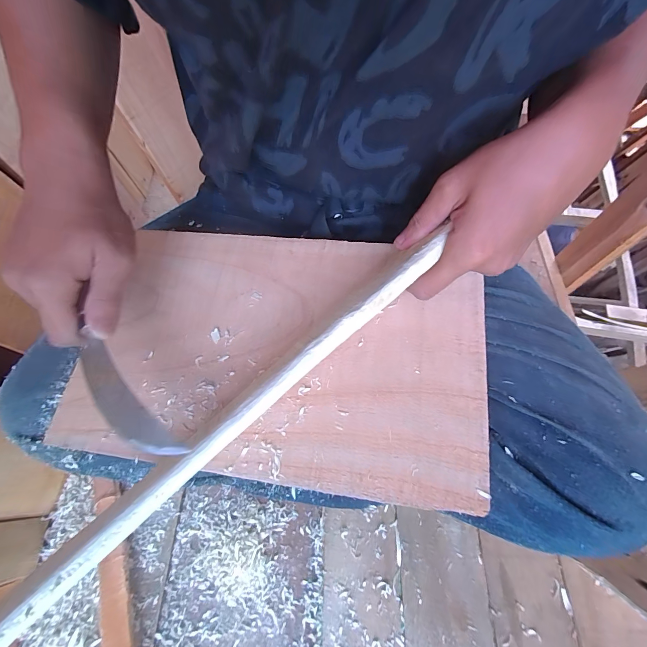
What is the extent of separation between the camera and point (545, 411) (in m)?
0.230

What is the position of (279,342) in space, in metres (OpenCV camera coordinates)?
(-0.035, 0.016, 0.266)

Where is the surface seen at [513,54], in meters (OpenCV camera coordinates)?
(0.106, -0.150, 0.184)

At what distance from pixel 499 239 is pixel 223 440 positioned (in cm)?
21.4

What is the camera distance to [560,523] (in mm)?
214

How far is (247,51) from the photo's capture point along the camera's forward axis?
0.642 ft

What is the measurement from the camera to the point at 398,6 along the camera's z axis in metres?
0.167

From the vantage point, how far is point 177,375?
264 millimetres

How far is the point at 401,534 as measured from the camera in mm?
389

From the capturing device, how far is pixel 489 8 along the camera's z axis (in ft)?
0.535

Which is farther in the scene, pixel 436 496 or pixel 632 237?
pixel 632 237

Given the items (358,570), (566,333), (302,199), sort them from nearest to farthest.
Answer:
(566,333) → (302,199) → (358,570)

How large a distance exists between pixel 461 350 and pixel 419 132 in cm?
16.2

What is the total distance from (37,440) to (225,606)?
269 mm

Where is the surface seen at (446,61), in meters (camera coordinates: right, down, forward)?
(0.070, -0.149, 0.188)

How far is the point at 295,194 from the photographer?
12.54 inches

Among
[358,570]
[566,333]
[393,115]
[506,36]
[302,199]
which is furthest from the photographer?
[358,570]

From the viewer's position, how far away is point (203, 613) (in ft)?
1.205

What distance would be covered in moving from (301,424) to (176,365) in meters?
0.115

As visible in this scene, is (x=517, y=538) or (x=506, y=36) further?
(x=517, y=538)

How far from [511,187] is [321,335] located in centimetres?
14.7

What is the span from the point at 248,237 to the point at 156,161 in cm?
34.0

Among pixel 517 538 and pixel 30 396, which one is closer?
pixel 517 538
